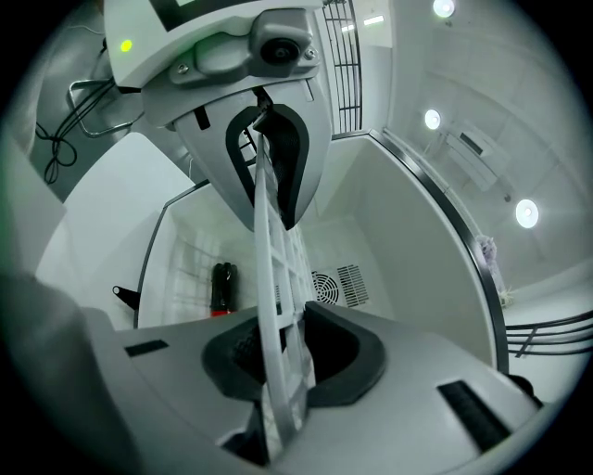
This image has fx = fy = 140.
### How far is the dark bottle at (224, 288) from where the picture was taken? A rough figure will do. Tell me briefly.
Estimated at 11in.

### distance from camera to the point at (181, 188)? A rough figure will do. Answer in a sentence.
I'd estimate 12in.

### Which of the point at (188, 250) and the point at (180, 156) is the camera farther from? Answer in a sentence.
That would be the point at (180, 156).

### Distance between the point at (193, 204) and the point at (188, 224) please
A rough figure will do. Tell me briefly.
About 2in, straight-line.

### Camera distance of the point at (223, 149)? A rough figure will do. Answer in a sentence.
It's about 3in away.

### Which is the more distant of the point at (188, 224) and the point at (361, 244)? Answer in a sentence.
The farther one is the point at (361, 244).

